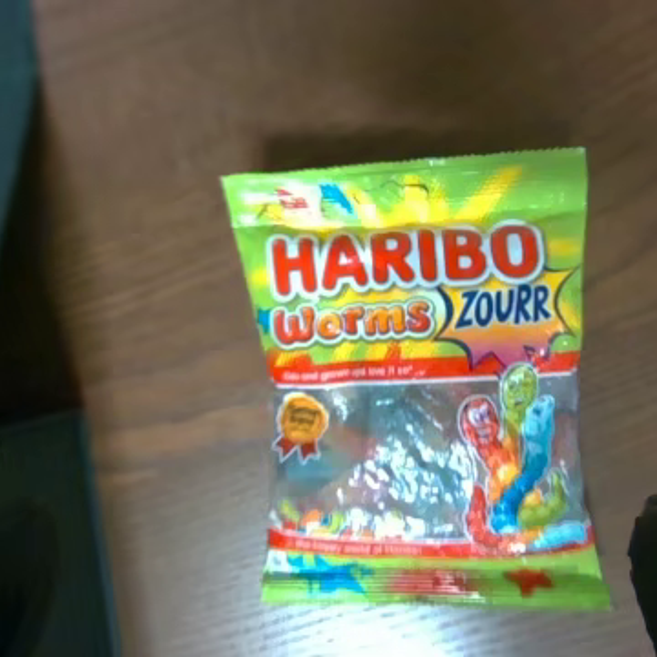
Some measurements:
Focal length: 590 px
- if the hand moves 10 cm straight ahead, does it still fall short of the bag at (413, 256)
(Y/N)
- Y.
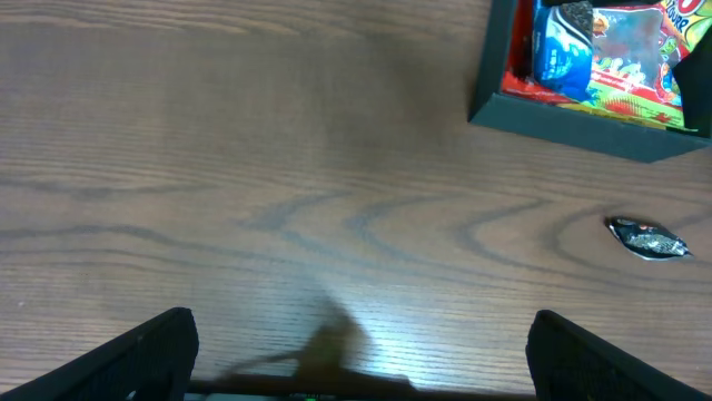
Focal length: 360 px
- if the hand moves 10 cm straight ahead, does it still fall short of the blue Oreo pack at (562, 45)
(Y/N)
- Y.
